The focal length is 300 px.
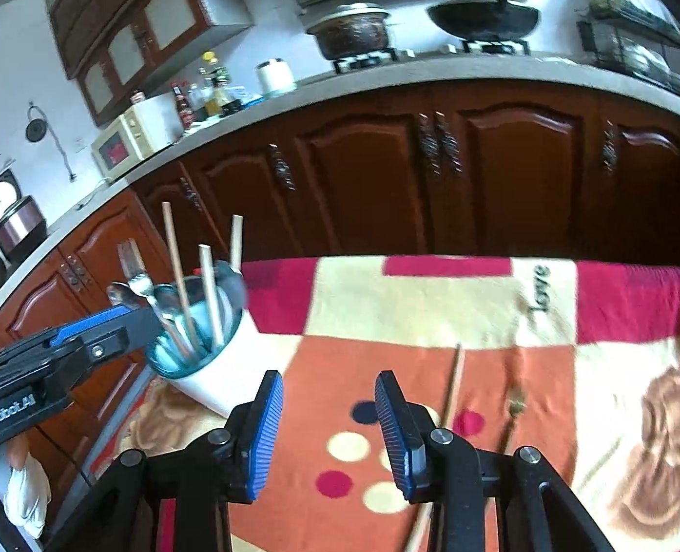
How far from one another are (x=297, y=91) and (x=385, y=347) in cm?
60.2

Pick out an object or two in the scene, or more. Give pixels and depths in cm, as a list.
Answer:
- small fork (514, 409): 23.4 cm
- microwave (126, 141): 105.7 cm
- teal-rimmed white utensil holder (219, 362): 24.1 cm
- loose chopstick (454, 384): 27.5 cm

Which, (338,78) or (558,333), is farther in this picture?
(338,78)

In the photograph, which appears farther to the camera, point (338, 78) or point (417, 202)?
point (417, 202)

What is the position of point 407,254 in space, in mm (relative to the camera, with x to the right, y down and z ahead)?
(188, -61, 826)

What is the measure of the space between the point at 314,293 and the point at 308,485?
0.244 m

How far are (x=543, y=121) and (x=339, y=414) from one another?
663mm

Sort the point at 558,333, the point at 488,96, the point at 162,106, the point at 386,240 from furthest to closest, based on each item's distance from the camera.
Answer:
the point at 162,106
the point at 386,240
the point at 488,96
the point at 558,333

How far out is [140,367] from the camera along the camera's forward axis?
1006 millimetres

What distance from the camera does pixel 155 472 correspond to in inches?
2.26

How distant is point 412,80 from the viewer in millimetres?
510

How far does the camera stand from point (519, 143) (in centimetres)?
51.9

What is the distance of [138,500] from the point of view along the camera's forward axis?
4.3cm

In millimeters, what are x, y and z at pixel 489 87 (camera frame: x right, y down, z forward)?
(306, -389, 469)

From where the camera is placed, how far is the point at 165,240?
44.89 inches

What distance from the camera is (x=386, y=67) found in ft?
1.667

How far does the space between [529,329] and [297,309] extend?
0.972ft

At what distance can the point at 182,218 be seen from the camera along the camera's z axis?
3.369 ft
